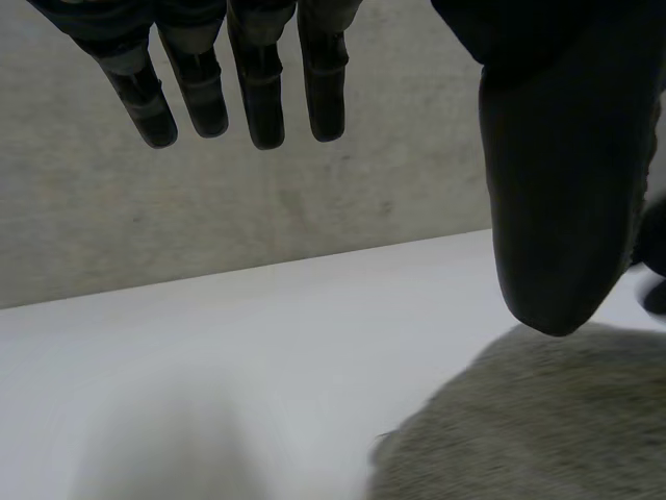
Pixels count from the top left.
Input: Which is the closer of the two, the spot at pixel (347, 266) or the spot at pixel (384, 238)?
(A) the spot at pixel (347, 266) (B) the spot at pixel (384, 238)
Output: (A)
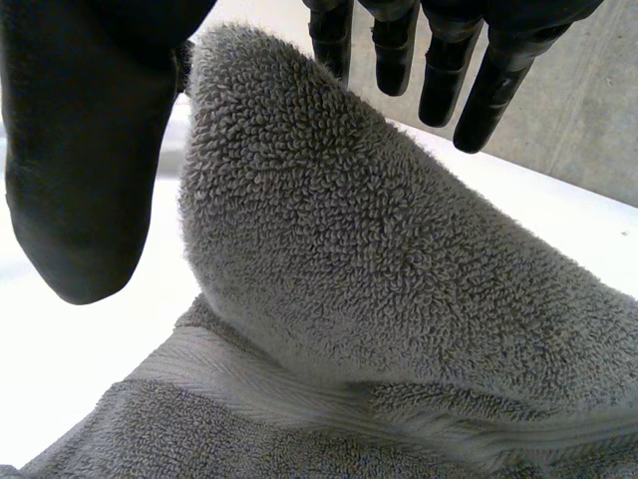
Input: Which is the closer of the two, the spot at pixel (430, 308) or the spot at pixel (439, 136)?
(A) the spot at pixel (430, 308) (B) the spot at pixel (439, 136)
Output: (A)
